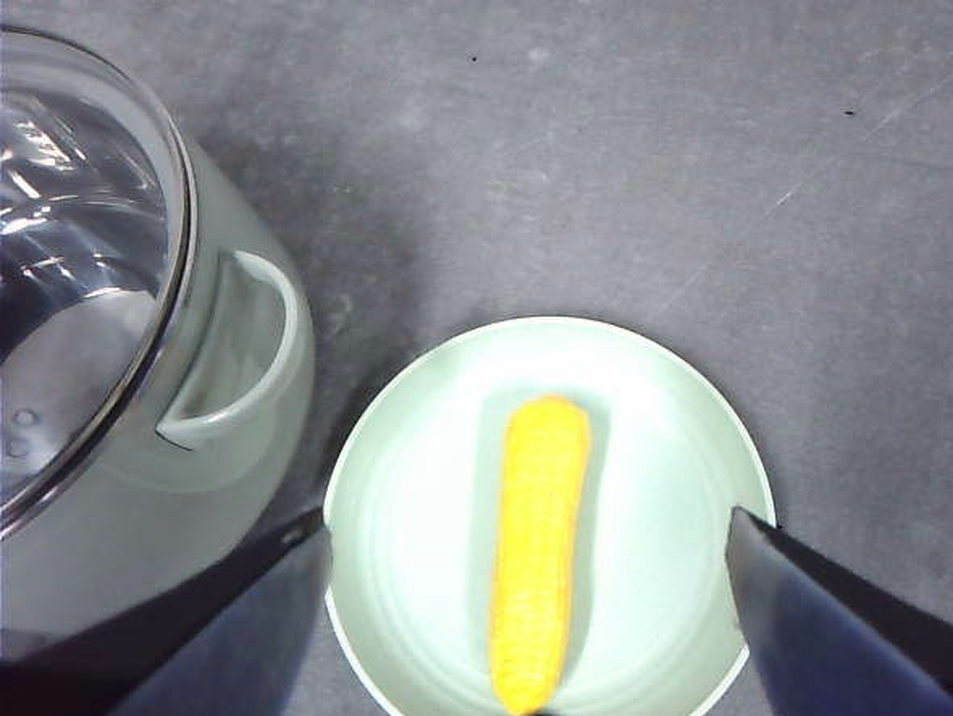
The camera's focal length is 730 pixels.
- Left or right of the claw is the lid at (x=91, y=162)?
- left
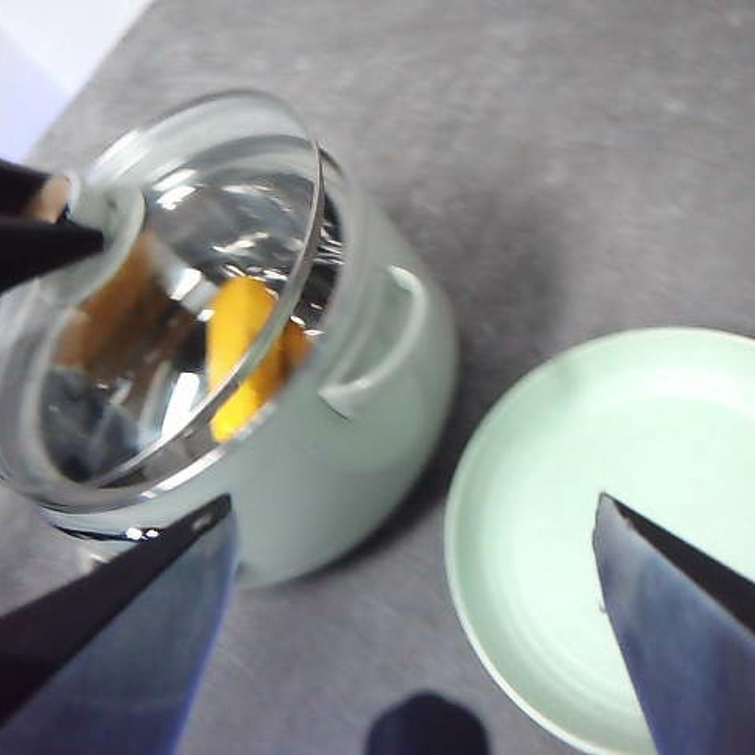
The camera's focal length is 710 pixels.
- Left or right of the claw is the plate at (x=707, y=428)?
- right
